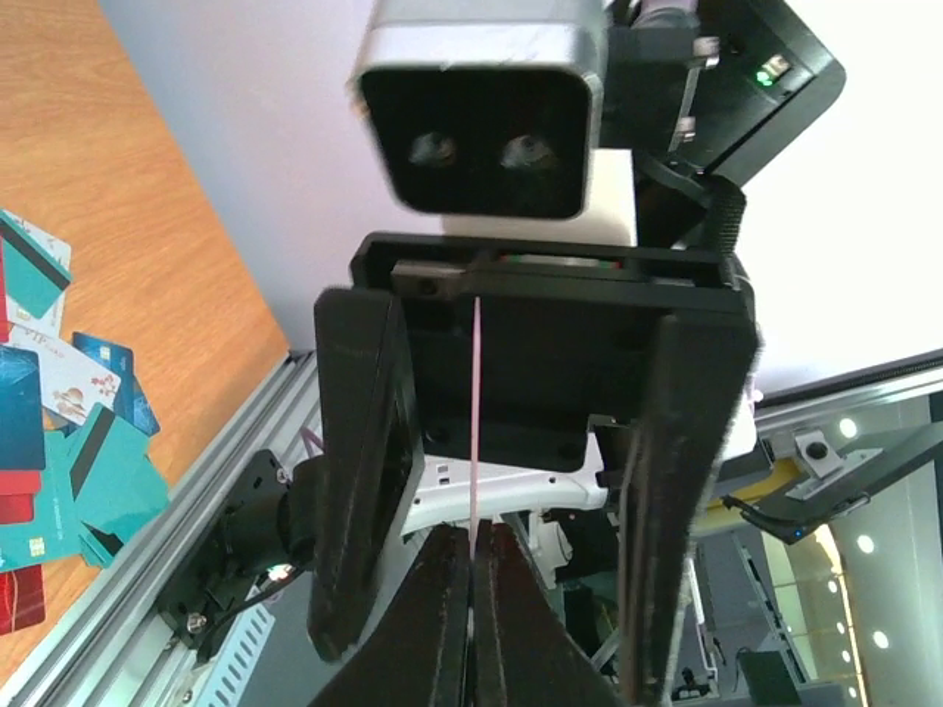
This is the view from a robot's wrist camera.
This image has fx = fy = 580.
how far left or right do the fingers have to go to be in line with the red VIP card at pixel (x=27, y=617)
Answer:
Left 26.9 cm
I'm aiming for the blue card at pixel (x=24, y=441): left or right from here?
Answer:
Left
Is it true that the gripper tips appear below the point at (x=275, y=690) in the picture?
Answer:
No
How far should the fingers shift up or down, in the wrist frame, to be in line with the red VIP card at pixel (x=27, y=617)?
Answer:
Down 22.5 cm
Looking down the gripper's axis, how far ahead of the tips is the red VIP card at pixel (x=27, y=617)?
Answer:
16.5 cm
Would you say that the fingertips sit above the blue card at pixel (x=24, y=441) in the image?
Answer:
No
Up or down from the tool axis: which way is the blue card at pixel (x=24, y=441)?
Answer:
Down
